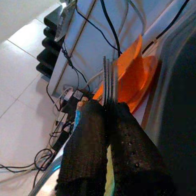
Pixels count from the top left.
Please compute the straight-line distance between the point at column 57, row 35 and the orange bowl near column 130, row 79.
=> 29.9 centimeters
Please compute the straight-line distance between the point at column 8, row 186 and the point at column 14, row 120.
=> 28.4 centimeters
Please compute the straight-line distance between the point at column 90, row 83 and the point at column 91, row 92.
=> 5.3 centimeters
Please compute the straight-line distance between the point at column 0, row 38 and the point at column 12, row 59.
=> 15.0 centimeters
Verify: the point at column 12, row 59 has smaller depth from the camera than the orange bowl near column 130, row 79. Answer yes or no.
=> no
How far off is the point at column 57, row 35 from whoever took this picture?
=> 48.6 centimeters
